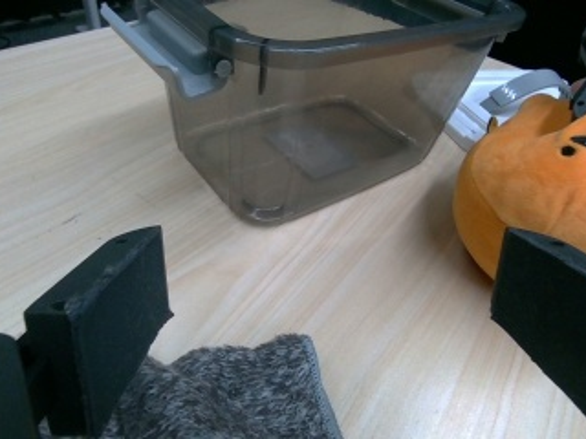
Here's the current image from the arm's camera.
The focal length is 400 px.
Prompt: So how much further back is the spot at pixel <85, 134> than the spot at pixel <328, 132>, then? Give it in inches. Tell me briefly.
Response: Around 3.3 inches deeper.

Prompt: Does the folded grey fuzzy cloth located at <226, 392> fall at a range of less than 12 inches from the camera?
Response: Yep.

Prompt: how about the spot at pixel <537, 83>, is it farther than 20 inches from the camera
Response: Nope.

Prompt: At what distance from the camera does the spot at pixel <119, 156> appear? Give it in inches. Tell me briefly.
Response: Around 11.9 inches.

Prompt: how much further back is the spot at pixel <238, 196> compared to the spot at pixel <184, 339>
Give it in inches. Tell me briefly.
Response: By about 2.0 inches.

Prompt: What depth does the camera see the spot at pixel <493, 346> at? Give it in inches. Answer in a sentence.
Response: It's about 8.9 inches away.

